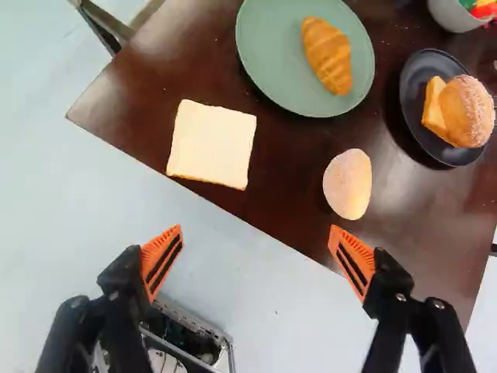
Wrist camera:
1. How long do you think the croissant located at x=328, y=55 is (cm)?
11.4 centimeters
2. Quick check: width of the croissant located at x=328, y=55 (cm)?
6.8 centimeters
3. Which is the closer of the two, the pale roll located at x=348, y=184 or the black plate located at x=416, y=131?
the pale roll
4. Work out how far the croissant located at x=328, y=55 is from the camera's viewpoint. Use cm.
28.9 centimeters
